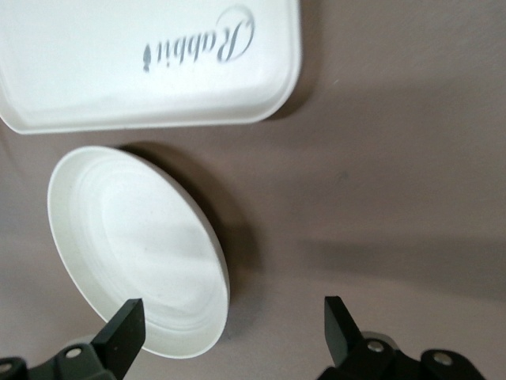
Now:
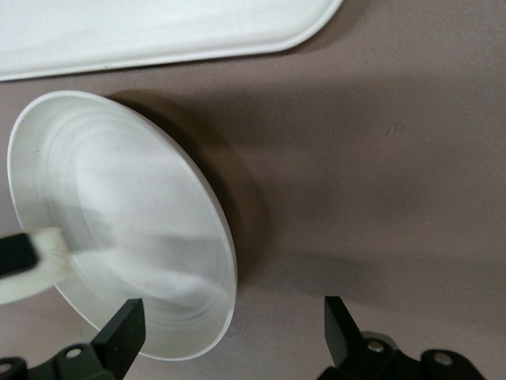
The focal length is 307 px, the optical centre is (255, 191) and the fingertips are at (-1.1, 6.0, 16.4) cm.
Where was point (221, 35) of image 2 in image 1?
[210, 107]
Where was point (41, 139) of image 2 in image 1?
[74, 178]
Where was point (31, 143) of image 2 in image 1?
[66, 182]
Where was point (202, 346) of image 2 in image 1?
[204, 344]
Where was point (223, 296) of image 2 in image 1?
[220, 302]
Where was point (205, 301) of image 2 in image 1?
[206, 307]
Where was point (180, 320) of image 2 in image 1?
[187, 324]
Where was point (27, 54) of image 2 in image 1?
[65, 114]
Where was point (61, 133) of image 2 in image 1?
[89, 173]
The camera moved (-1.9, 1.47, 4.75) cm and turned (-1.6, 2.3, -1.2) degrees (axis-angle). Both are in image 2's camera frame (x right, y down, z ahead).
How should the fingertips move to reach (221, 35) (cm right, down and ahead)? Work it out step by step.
Match in image 1: (210, 107)
Lens distortion: small
With the camera's turn undone = (210, 107) rotated by (1.6, -2.3, 1.2) degrees = (199, 96)
Parallax in y = 96 - 35 = 61 px
Pixels from centre = 96 - 191 = -95 px
Depth = (focal length · move down - pixels from centre · move ahead) / parallax = (307 · 1.47 - (-95) · 4.75) / 61 = (451.29 - (-451.25)) / 61 = 902.54 / 61 = 14.8 cm
Right of the camera = (x - centre x) · depth / focal length = (221 - 255) · 14.8 / 307 = -1.6 cm
Down from the camera = (y - centre y) · depth / focal length = (35 - 191) · 14.8 / 307 = -7.5 cm
Offset = (right, down, depth) - fingertips = (-1.6, -7.5, 14.8) - (-1.1, 6.0, 16.4) = (-0.5, -13.5, -1.6) cm
Would closing now pinch that exact spot? no
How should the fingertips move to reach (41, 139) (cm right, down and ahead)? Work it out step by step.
Match in image 1: (74, 178)
Lens distortion: small
With the camera's turn undone = (74, 178) rotated by (1.6, -2.3, 1.2) degrees = (57, 165)
Parallax in y = 165 - 139 = 26 px
Pixels from centre = 165 - 191 = -26 px
Depth = (focal length · move down - pixels from centre · move ahead) / parallax = (307 · 1.47 - (-26) · 4.75) / 26 = (451.29 - (-123.5)) / 26 = 574.79 / 26 = 22.1 cm
Right of the camera ≈ -15.6 cm
Down from the camera ≈ -3.8 cm
Offset = (right, down, depth) - fingertips = (-15.6, -3.8, 22.1) - (-1.1, 6.0, 16.4) = (-14.5, -9.8, 5.7) cm
Would closing now pinch that exact spot? no
